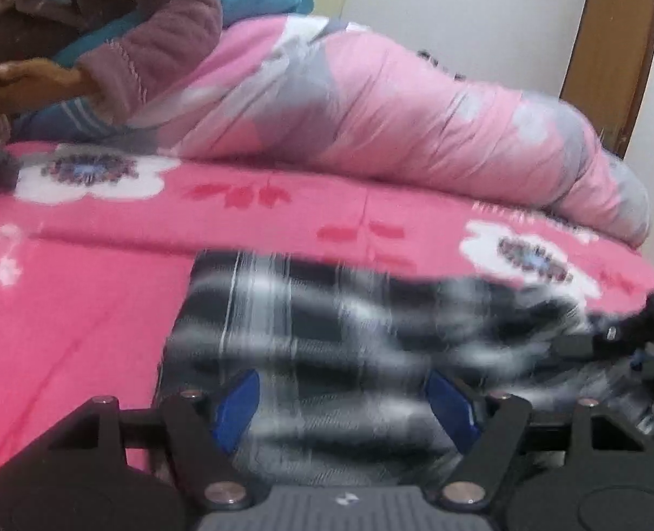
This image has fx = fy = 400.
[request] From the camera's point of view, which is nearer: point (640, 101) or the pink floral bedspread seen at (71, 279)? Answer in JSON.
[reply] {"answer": "pink floral bedspread seen at (71, 279)"}
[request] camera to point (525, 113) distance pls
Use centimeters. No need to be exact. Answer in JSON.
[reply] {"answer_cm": 71}
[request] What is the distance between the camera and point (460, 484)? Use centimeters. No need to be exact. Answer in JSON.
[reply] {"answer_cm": 6}
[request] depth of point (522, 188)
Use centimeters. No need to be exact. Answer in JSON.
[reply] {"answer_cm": 74}
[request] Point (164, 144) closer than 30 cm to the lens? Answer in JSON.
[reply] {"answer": false}
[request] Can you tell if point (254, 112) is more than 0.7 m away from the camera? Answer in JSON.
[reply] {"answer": false}
